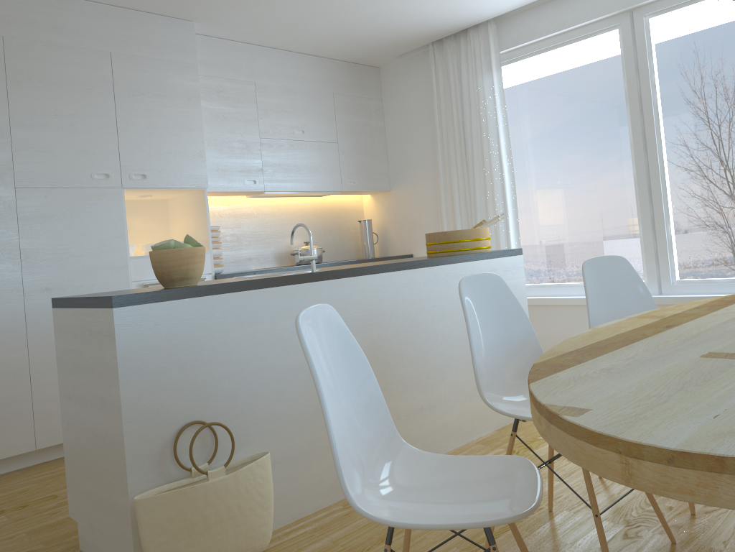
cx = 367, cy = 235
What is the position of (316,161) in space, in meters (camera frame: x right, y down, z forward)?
(-0.42, -0.62, 5.30)

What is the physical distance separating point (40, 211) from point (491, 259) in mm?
2554

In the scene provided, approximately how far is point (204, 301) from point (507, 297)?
43.2 inches

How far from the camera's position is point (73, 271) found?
12.2ft

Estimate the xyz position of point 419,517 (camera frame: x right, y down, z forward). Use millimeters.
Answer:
(107, 580, 1307)

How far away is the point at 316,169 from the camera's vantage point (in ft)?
17.4

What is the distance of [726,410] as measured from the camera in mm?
966

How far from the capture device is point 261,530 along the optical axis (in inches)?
87.0

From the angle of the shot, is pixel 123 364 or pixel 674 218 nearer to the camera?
pixel 123 364

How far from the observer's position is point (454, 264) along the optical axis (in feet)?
10.7

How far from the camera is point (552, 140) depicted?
477 centimetres

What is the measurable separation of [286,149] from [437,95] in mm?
1358

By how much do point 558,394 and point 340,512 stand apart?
164 centimetres

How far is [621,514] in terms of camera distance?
7.43 ft

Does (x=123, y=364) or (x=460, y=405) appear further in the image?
(x=460, y=405)

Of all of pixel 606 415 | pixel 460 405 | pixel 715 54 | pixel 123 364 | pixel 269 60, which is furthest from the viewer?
pixel 269 60

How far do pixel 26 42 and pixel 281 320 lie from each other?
7.98 ft

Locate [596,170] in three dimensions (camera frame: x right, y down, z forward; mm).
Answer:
(1636, -464, 4531)

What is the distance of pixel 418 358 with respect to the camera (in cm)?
303

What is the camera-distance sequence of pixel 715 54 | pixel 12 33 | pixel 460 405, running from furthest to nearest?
pixel 715 54 → pixel 12 33 → pixel 460 405

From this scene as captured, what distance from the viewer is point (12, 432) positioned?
11.2 ft

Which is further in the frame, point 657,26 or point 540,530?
point 657,26

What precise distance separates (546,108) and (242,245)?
262 cm
